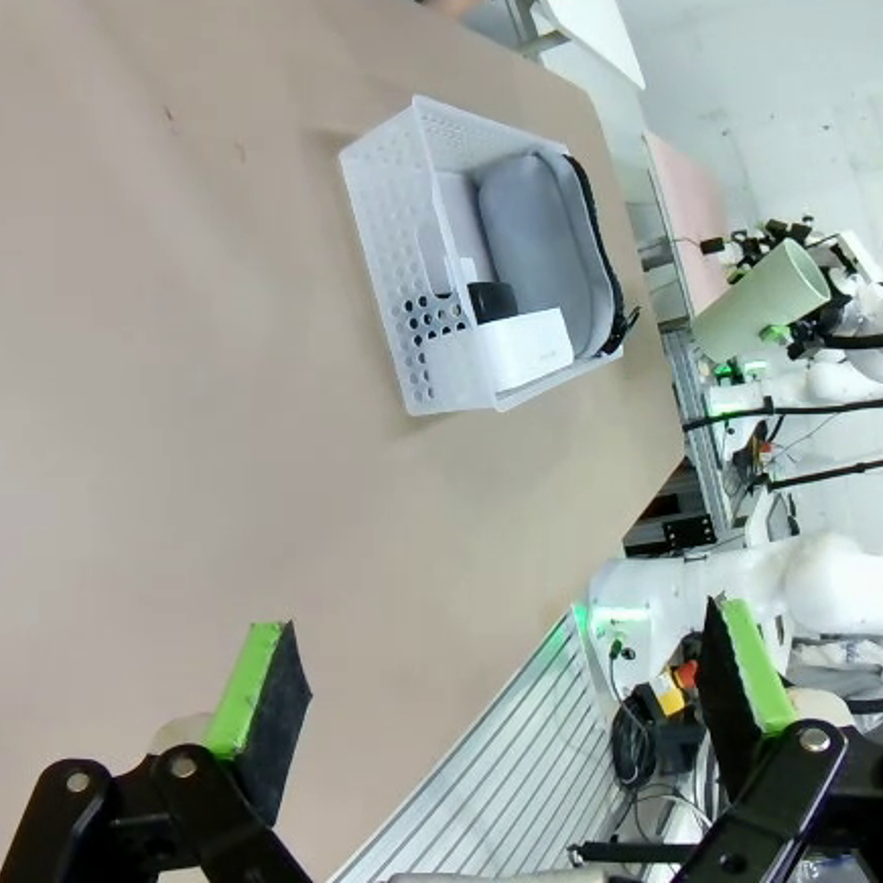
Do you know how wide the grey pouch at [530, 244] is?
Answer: To grasp the grey pouch at [530, 244], the gripper must open about 9.8cm.
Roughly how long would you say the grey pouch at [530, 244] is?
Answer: At its longest, the grey pouch at [530, 244] measures roughly 19.0cm.
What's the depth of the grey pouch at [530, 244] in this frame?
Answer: The grey pouch at [530, 244] sits 63.2cm from the camera.
